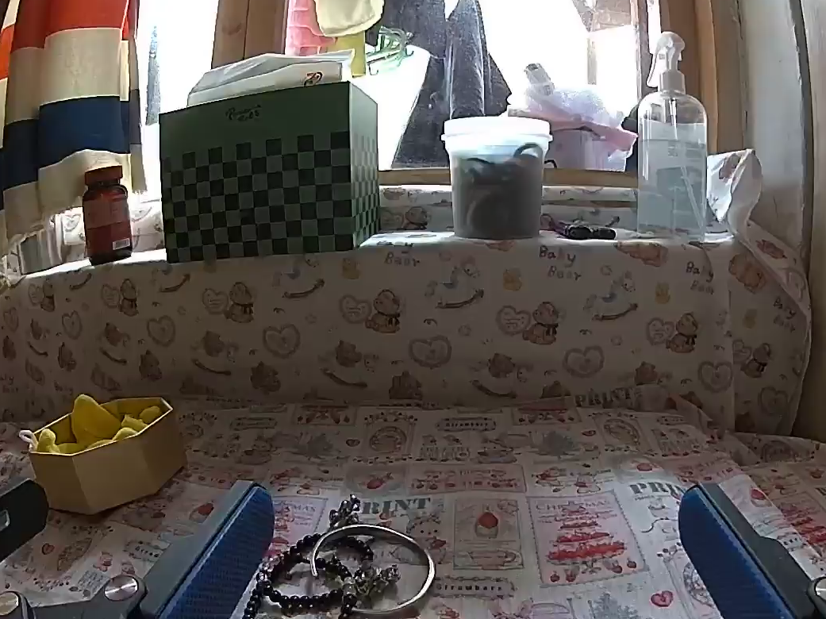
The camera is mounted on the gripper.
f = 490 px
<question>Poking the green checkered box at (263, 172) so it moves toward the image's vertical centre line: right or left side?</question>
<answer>left</answer>
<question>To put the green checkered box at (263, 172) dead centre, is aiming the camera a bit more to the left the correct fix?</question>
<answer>yes</answer>
